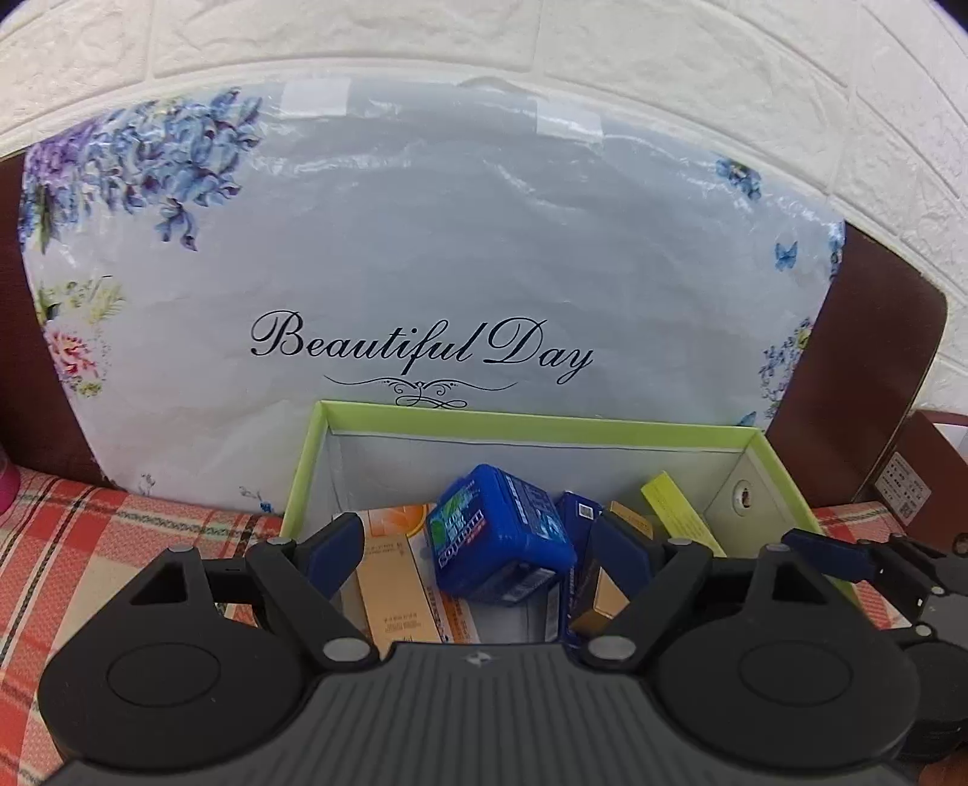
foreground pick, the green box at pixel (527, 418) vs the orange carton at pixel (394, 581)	the orange carton
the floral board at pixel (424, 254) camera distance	19 centimetres
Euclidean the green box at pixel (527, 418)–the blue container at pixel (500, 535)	7 centimetres
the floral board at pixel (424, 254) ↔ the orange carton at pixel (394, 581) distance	15 centimetres
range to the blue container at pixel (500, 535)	20 centimetres
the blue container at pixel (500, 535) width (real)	7 centimetres
